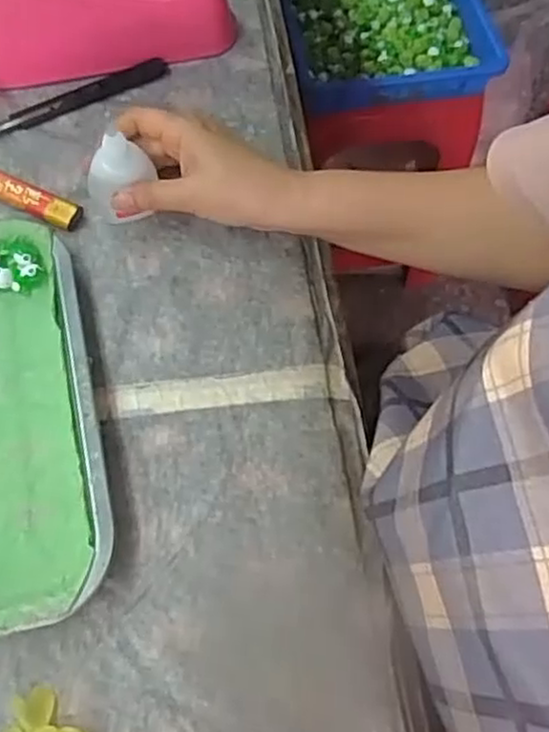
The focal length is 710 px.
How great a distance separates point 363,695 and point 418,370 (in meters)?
0.201

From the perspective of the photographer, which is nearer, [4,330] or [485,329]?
[4,330]

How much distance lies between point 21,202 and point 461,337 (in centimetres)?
31.8

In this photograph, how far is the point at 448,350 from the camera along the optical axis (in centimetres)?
51.4

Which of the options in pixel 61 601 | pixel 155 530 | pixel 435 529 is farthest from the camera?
pixel 155 530

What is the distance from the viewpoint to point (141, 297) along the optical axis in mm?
451

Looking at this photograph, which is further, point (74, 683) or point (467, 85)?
point (467, 85)

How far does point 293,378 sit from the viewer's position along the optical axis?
441 mm

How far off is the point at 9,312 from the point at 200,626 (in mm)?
216

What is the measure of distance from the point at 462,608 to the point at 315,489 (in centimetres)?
12.8

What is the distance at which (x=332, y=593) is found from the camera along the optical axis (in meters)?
0.403

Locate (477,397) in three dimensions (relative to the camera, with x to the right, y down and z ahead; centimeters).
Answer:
(7.6, 0.9, 29.7)

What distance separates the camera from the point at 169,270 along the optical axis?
0.459 m

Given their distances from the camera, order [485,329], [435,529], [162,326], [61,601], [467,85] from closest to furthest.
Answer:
[435,529] → [61,601] → [162,326] → [485,329] → [467,85]

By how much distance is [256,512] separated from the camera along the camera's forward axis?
1.351ft

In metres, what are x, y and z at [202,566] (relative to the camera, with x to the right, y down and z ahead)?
(-0.041, 0.104, 0.401)

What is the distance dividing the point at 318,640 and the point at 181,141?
0.928ft

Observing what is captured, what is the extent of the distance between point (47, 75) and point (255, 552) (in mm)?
365

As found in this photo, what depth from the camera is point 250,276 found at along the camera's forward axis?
0.461m

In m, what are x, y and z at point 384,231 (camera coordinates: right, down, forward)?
(0.063, -0.082, 0.431)

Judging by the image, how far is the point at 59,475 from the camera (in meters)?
0.411

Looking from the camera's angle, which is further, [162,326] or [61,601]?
[162,326]

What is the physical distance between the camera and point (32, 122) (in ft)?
1.606
